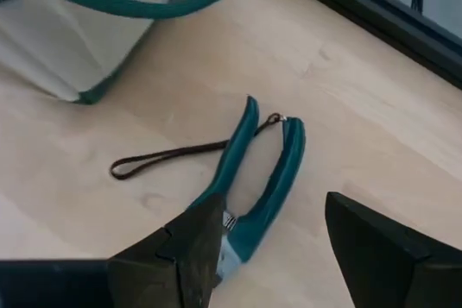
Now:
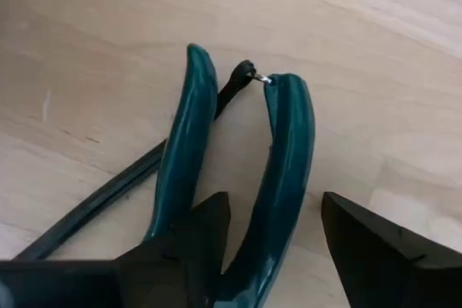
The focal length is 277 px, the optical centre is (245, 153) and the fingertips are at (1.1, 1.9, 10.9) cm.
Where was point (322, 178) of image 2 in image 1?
[307, 184]
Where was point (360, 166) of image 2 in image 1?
[331, 182]
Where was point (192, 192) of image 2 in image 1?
[236, 169]
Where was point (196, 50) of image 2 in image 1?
[252, 99]
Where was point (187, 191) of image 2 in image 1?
[235, 167]
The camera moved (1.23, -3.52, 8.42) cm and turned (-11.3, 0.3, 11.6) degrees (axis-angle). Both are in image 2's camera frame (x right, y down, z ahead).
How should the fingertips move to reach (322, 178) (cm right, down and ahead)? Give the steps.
In image 1: (307, 184)
Lens distortion: small
Corrected for the turn = (307, 184) rotated by (11.3, -0.3, -11.6) degrees = (305, 117)
Shift in y = 117 - 178 = -61 px
Pixels from centre = 117 - 153 = -36 px
Depth = (focal length × move down - pixels from centre × move ahead) / shift = (277 × (-3.52) - (-36) × 8.42) / (-61) = (-975.04 - (-303.12)) / (-61) = -671.92 / (-61) = 11.0 cm
Right of the camera = (x - centre x) × depth / focal length = (322 - 245) × 11.0 / 277 = 3.1 cm
Down from the camera = (y - centre y) × depth / focal length = (178 - 153) × 11.0 / 277 = 1.0 cm
From the fingertips = (right, down, depth) - fingertips = (3.1, 1.0, 11.0) - (1.1, 1.9, 10.9) = (2.0, -0.9, 0.1) cm
If I closed now, would that point be between the fingertips? maybe
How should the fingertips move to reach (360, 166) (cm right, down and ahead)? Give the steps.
In image 1: (331, 182)
Lens distortion: small
Corrected for the turn = (331, 182) rotated by (11.3, -0.3, -11.6) degrees = (328, 110)
Shift in y = 110 - 166 = -56 px
Pixels from centre = 110 - 153 = -43 px
Depth = (focal length × move down - pixels from centre × move ahead) / shift = (277 × (-3.52) - (-43) × 8.42) / (-56) = (-975.04 - (-362.06)) / (-56) = -612.98 / (-56) = 10.9 cm
Right of the camera = (x - centre x) × depth / focal length = (360 - 245) × 10.9 / 277 = 4.5 cm
Down from the camera = (y - centre y) × depth / focal length = (166 - 153) × 10.9 / 277 = 0.5 cm
From the fingertips = (right, down, depth) - fingertips = (4.5, 0.5, 10.9) - (1.1, 1.9, 10.9) = (3.4, -1.4, 0.0) cm
If I closed now, would that point be between the fingertips? maybe
